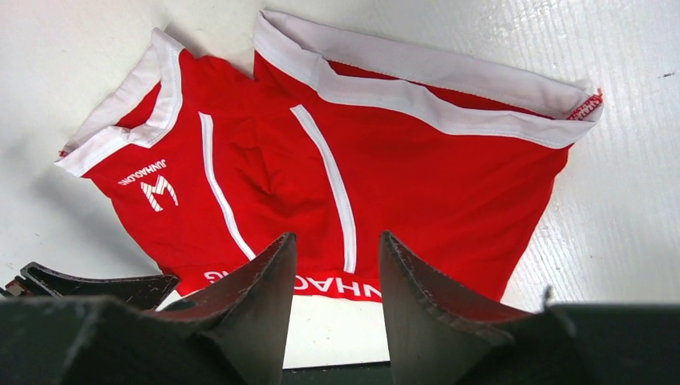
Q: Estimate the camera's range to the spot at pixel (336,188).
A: 24.1 centimetres
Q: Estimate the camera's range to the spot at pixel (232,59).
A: 21.7 centimetres
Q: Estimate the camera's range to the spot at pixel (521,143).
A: 19.3 centimetres
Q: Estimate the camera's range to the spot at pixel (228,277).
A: 9.3 centimetres
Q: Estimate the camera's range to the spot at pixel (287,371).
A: 39.2 centimetres
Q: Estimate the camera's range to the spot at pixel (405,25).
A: 18.0 centimetres
